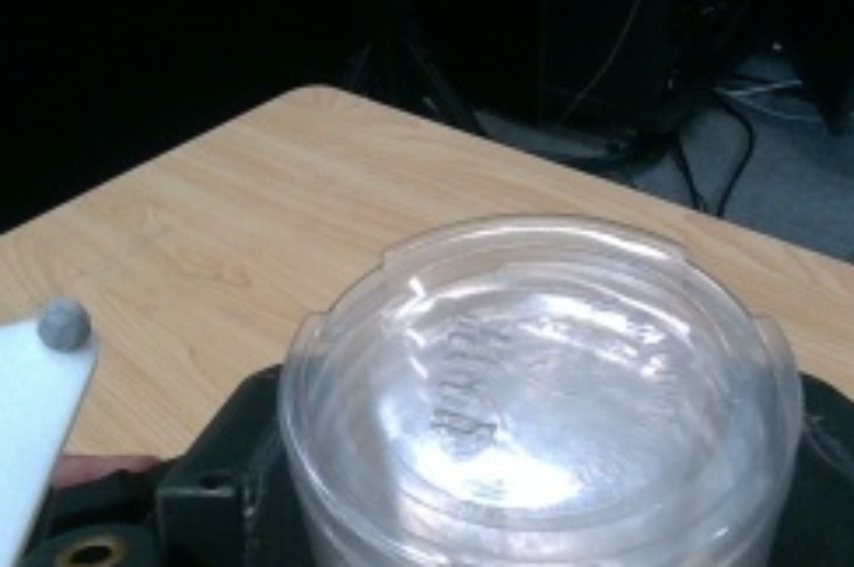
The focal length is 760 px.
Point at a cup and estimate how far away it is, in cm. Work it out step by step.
Position in the image: (540, 390)
Endpoints: (306, 509), (778, 509)
Apparent span = 778 - 306 = 472 px
Actual span ≈ 4.7 cm
Distance = focal length × actual span / apparent span = 760 × 4.7 / 472 = 7.6 cm
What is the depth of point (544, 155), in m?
1.57
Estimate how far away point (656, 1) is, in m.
1.35
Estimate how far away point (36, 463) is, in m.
0.09
